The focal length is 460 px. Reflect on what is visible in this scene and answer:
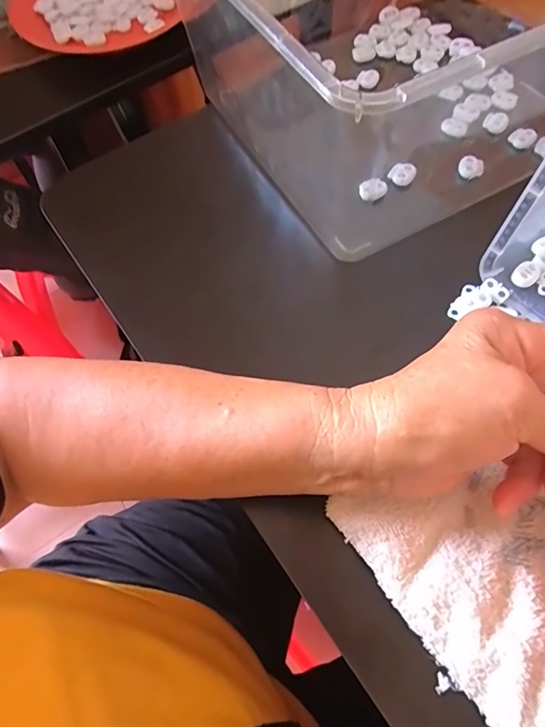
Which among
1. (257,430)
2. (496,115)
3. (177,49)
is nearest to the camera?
(257,430)

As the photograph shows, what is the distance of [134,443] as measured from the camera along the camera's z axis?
234 mm

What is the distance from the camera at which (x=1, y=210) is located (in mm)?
688

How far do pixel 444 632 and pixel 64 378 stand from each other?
23.3 cm

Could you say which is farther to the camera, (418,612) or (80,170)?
(80,170)

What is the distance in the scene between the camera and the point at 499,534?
0.234 meters

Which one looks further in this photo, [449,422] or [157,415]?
[157,415]

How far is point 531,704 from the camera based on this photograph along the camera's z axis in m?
0.200

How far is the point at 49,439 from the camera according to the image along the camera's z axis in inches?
9.59

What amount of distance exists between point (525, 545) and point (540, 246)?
7.75 inches

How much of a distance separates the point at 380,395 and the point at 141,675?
18.5cm

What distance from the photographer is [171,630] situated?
28.1 centimetres

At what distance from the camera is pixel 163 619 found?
0.288 meters

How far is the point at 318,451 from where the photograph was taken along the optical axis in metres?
0.209

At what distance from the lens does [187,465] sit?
0.229 metres

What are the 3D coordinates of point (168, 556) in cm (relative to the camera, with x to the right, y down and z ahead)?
(-9.2, 17.2, 41.3)

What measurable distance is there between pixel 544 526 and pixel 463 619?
6.5cm

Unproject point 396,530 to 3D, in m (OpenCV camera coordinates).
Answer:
(0.063, 0.086, 0.237)

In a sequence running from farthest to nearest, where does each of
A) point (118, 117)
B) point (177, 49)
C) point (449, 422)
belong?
point (118, 117) → point (177, 49) → point (449, 422)

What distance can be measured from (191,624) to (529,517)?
216mm

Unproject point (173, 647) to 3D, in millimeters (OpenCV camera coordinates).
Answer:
(-57, 164, 267)

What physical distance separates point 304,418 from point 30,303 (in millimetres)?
1009

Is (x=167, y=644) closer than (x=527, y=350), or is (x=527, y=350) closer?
(x=527, y=350)
